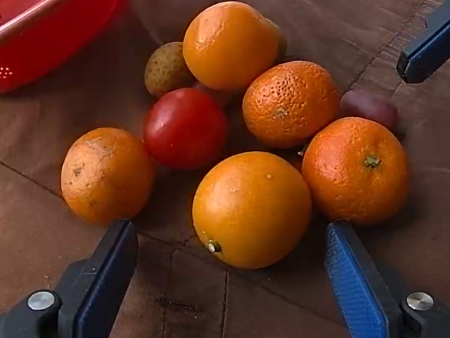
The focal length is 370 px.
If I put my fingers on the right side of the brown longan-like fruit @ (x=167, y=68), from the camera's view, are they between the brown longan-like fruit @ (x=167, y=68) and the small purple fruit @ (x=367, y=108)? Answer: Yes
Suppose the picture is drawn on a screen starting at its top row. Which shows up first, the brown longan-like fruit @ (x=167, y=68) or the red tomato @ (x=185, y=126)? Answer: The brown longan-like fruit
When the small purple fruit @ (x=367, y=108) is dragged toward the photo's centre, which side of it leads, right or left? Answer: Left
